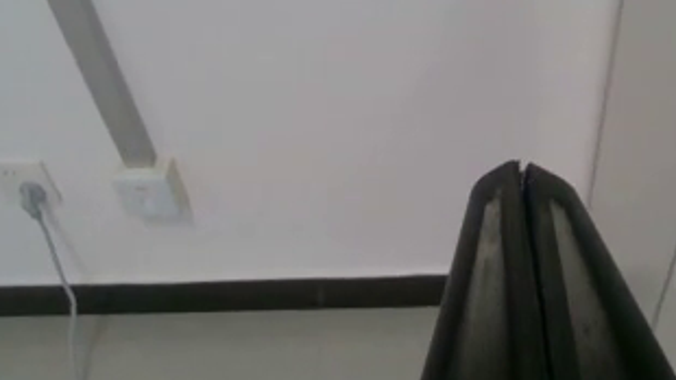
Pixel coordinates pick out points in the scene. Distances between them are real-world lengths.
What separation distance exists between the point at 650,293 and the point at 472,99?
0.285 metres

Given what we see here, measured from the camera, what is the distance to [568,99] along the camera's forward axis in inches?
29.20

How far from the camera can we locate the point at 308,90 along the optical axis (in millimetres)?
770

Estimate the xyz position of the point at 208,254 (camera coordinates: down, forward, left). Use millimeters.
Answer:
(84, 967, 164)

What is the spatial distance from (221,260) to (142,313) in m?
0.167

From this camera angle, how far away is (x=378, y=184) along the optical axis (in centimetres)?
85.4

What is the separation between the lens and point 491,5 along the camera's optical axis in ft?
2.227

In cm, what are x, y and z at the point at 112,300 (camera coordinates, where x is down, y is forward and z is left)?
(15.2, 104.5, 30.4)

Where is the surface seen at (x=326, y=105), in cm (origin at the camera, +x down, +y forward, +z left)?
(-8.9, 78.1, 1.1)

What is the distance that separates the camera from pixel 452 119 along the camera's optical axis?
777 millimetres

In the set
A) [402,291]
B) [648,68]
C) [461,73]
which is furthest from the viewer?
[402,291]

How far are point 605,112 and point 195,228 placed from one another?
0.518 m

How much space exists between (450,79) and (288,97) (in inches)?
6.73

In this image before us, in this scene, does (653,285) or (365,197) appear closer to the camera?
(653,285)

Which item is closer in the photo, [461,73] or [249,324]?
[461,73]

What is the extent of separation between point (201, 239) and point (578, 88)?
0.504 meters

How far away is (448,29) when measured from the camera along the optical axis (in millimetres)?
701

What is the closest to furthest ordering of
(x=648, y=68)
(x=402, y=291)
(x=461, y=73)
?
(x=648, y=68)
(x=461, y=73)
(x=402, y=291)

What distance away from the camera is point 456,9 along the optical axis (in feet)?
2.254

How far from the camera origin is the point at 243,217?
91.3 centimetres

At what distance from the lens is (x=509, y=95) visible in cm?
74.6

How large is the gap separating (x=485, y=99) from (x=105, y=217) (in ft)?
1.605

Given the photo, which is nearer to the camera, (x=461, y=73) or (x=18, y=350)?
(x=461, y=73)
